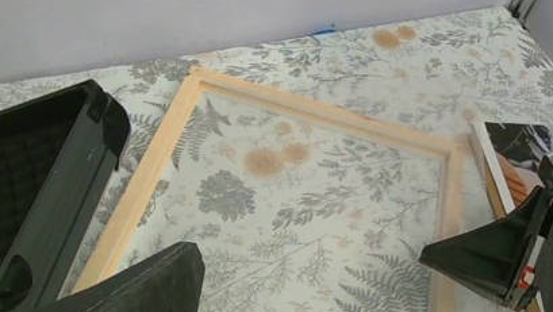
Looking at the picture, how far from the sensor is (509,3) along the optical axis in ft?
3.094

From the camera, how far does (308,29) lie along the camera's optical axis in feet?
2.605

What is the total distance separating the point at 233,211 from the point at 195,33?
0.783 ft

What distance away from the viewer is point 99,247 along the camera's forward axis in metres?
0.564

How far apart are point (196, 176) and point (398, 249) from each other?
0.224 meters

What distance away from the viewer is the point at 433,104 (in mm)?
746

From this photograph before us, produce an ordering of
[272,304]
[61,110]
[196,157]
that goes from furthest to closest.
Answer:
[196,157] > [272,304] > [61,110]

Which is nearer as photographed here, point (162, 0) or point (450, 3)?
point (162, 0)

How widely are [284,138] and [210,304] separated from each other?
21.6 cm

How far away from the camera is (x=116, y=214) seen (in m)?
0.588

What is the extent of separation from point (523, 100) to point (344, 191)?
1.072 feet

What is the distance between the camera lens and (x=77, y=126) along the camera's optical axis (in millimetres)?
415

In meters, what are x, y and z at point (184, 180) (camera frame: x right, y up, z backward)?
(-0.091, -0.026, -0.624)

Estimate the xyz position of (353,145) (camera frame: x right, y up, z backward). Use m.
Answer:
(0.093, 0.013, -0.685)

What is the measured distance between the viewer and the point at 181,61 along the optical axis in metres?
0.729

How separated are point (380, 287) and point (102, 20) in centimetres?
40.5

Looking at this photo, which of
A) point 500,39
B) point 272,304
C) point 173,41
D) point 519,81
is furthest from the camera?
point 500,39

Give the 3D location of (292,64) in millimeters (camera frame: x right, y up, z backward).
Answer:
(24, 117, -756)

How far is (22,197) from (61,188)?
6.5cm

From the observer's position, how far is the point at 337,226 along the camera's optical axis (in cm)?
61.2

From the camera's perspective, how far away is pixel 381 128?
2.311ft

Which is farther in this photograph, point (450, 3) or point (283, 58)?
point (450, 3)

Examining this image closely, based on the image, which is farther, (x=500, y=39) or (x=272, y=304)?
(x=500, y=39)
